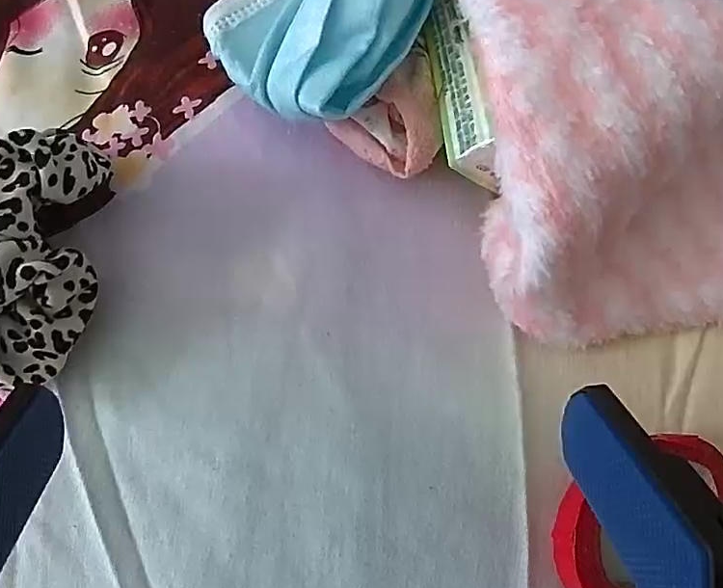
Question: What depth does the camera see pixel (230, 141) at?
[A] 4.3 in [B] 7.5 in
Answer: [B] 7.5 in

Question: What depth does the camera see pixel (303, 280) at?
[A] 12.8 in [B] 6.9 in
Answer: [B] 6.9 in

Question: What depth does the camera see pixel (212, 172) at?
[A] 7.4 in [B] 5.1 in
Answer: [A] 7.4 in

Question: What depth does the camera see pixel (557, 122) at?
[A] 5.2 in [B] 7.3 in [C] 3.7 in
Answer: [A] 5.2 in

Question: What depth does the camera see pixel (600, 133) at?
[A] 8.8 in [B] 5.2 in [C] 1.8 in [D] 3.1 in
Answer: [B] 5.2 in

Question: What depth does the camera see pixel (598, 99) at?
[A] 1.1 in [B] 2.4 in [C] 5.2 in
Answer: [C] 5.2 in

